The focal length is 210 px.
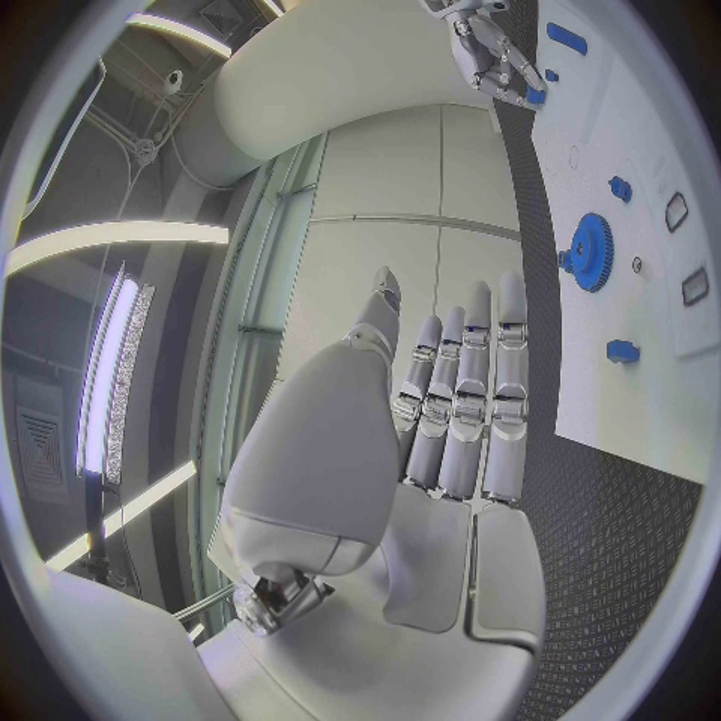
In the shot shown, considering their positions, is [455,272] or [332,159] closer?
[455,272]

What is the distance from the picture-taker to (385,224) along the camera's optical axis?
41.35 inches

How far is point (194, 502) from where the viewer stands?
1.571m

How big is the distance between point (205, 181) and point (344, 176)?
1578mm

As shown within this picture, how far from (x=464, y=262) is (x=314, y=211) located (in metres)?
0.957

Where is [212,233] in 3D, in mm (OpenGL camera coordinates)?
(-1186, 814, -1228)

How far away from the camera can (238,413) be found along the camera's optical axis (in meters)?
1.797

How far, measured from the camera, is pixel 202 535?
1570mm

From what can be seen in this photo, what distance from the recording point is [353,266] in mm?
1091

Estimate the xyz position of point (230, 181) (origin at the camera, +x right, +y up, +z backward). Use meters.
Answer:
(-1.346, 1.475, -1.498)

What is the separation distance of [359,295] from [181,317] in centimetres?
198.2

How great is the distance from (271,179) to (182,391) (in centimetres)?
198.3

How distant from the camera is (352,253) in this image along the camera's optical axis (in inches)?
43.25

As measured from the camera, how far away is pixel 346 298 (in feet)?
3.584

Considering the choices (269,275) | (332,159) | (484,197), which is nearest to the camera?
(484,197)

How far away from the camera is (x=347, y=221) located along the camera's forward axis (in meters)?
1.121

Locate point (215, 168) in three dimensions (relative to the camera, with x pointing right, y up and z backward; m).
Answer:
(-1.397, 1.467, -1.292)

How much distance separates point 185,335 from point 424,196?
2402mm

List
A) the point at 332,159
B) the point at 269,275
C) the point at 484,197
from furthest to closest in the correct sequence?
1. the point at 269,275
2. the point at 332,159
3. the point at 484,197

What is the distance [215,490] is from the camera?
5.787ft

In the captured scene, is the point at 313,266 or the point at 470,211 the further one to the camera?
the point at 313,266

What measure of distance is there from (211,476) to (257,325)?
142.8 cm
